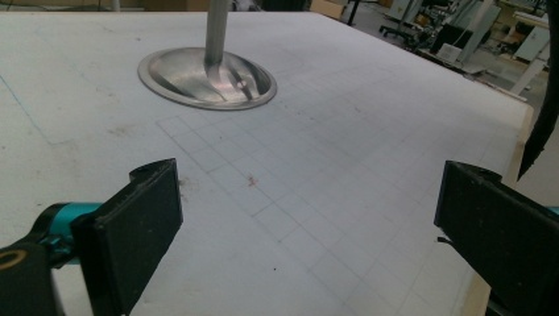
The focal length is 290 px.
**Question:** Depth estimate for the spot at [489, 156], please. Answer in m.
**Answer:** 0.337 m

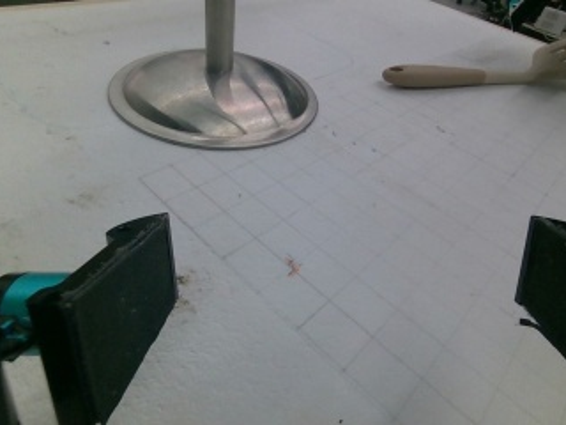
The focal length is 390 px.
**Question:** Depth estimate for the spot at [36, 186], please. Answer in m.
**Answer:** 0.199 m

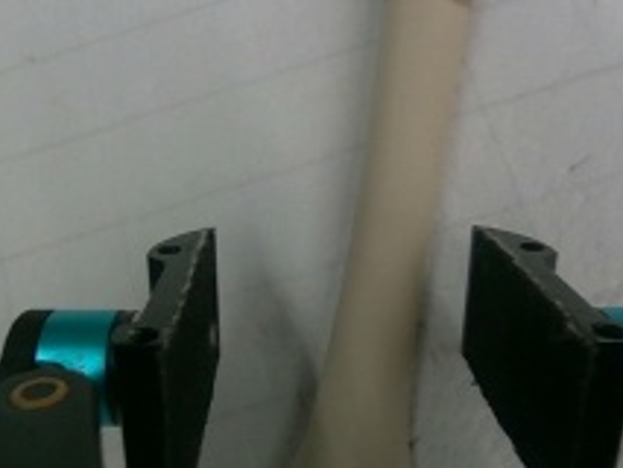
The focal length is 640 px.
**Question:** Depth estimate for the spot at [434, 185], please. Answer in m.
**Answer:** 0.114 m

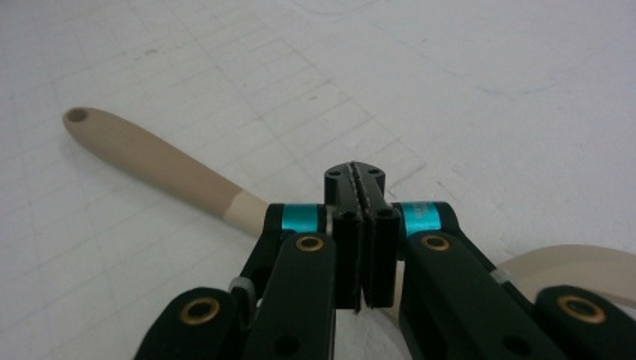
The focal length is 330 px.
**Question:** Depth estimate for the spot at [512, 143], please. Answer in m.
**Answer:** 0.154 m

